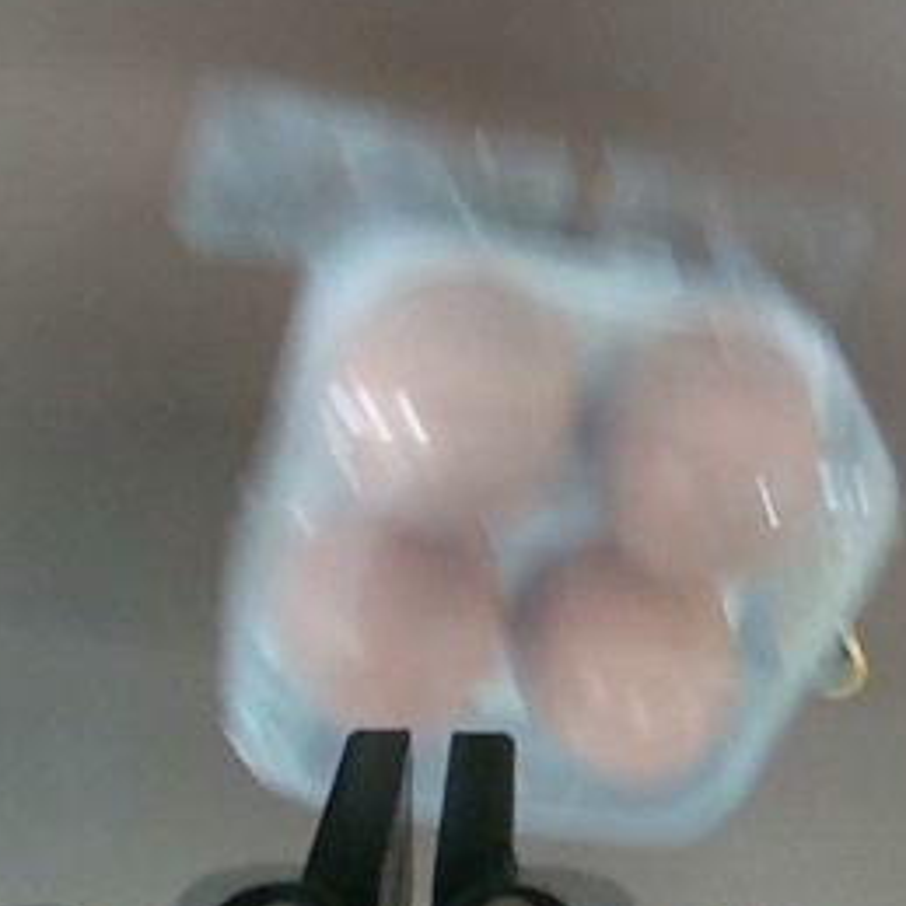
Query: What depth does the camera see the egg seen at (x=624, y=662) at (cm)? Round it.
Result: The depth is 24 cm.
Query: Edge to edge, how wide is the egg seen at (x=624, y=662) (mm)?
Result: Best guess: 43 mm.
